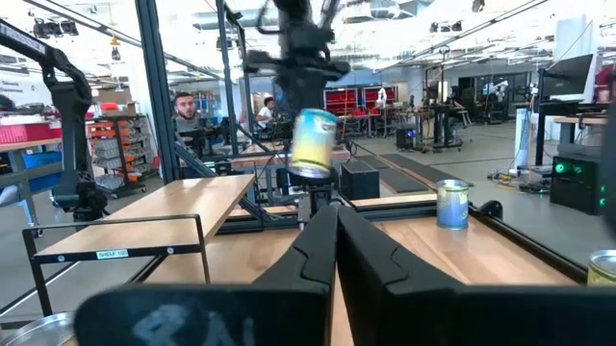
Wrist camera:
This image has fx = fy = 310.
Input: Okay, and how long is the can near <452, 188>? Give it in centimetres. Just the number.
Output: 11.0
